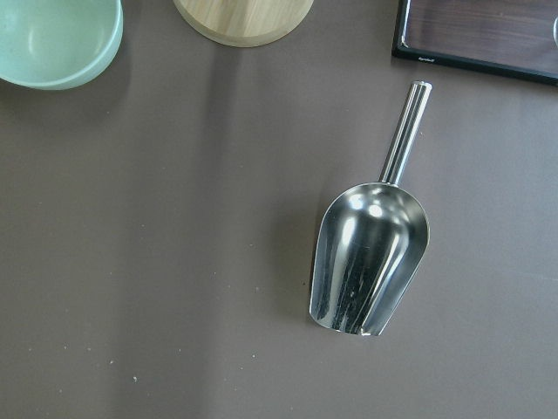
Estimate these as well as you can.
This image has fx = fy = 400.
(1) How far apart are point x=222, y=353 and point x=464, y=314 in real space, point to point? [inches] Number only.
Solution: 9.4
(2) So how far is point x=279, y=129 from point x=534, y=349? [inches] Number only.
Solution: 13.1
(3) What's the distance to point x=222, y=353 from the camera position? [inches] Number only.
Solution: 15.2
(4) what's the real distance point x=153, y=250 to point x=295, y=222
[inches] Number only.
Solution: 5.5
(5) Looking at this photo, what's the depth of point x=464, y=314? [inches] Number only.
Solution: 15.6
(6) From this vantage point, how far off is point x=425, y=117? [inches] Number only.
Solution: 16.0
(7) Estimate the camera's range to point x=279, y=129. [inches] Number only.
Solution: 15.8
